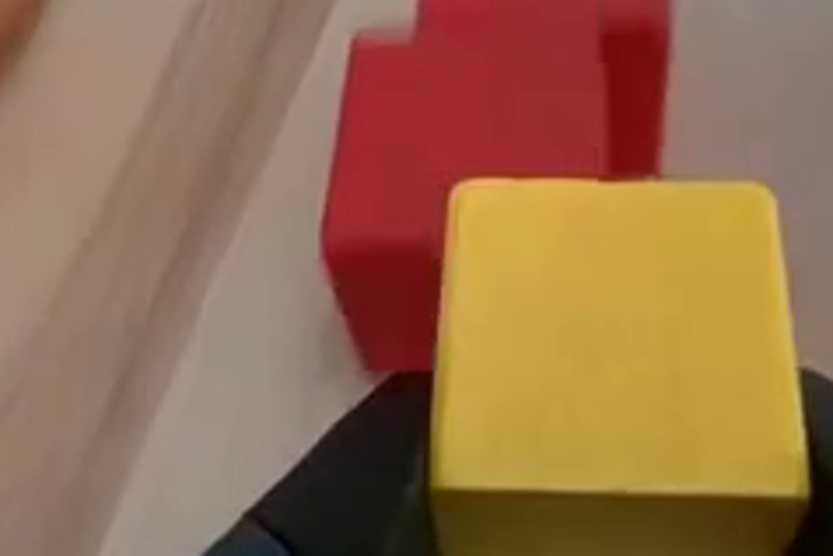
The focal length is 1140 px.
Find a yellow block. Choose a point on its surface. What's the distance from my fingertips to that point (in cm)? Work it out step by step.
Where the fingertips would meet: at (608, 414), depth: about 10.9 cm
Yellow block: at (610, 389), depth: about 9.0 cm
Forward = object depth - fingertip depth = 9.0 - 10.9 = -1.9 cm
Right of the fingertips: about -0.2 cm
Down from the fingertips: about -0.5 cm
Distance = sqrt(forward^2 + right^2 + down^2) = sqrt((-1.9)^2 + (-0.2)^2 + (-0.5)^2) = 2.0 cm
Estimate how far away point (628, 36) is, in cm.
12.9
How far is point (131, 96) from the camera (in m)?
0.166
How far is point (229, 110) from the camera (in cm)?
16.3
